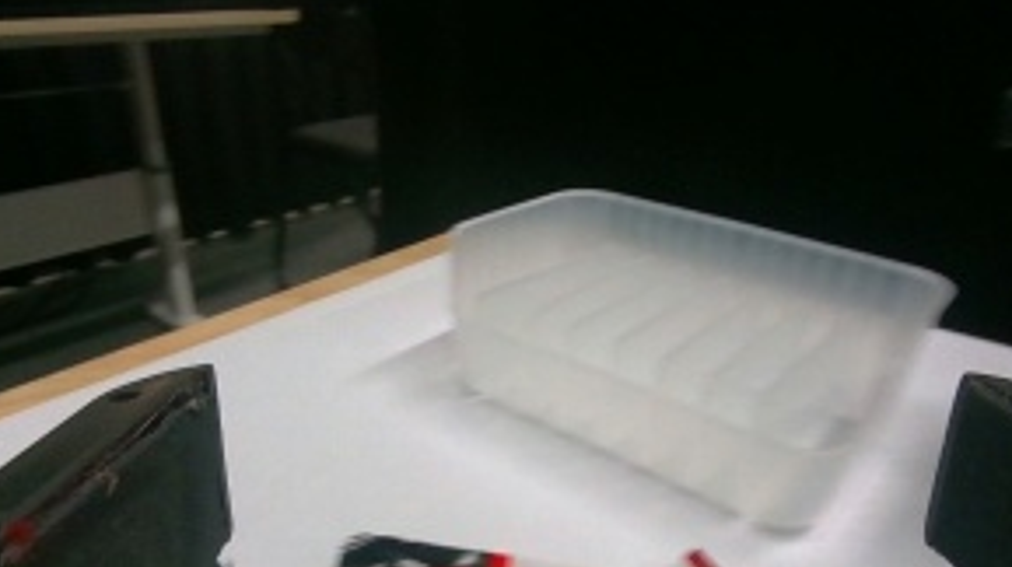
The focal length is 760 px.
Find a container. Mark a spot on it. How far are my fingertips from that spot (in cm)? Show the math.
Where the fingertips would meet: at (572, 425), depth ~ 11.4 cm
Container: at (702, 337), depth ~ 37.8 cm
Ahead = object depth - fingertip depth = 37.8 - 11.4 = 26.4 cm
Right of the fingertips ~ 8.7 cm
Down from the fingertips ~ -2.6 cm
Straight-line distance = sqrt(ahead**2 + right**2 + down**2) = sqrt(26.4**2 + 8.7**2 + (-2.6)**2) = 27.9 cm
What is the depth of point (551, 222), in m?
0.485
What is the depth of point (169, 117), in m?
2.236
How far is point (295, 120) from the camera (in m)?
2.536
